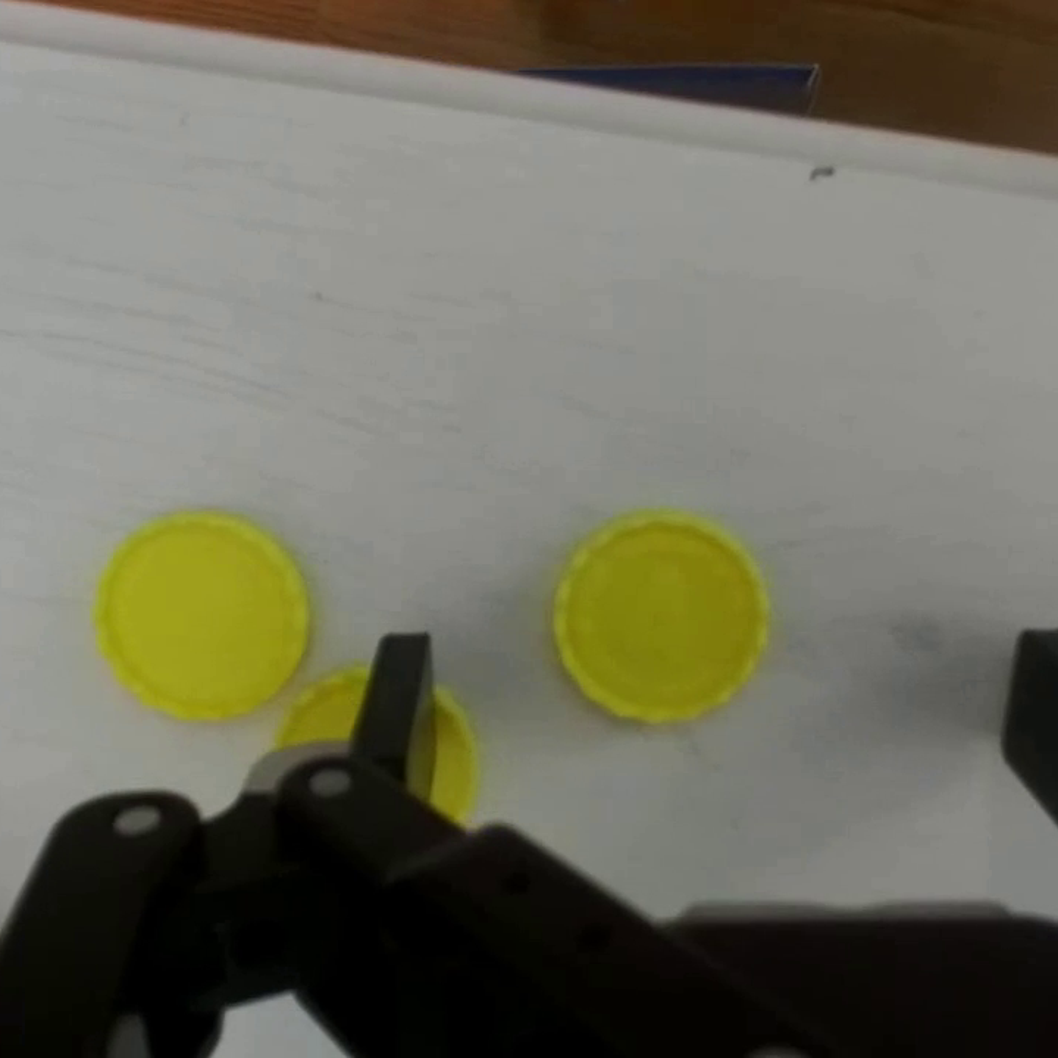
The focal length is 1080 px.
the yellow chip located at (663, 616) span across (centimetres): 3
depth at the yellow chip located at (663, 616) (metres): 0.16
